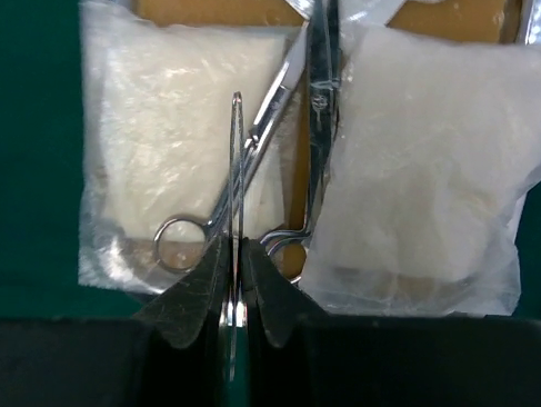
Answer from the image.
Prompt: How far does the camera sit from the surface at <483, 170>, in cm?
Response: 16.4 centimeters.

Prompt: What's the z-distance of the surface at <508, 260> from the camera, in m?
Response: 0.179 meters.

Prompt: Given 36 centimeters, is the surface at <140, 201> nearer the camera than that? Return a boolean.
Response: True

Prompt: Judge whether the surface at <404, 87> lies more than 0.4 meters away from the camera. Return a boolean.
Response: False

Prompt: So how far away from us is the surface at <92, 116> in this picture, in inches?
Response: 7.1 inches.

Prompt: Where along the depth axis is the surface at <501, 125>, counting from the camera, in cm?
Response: 16.2 centimeters.

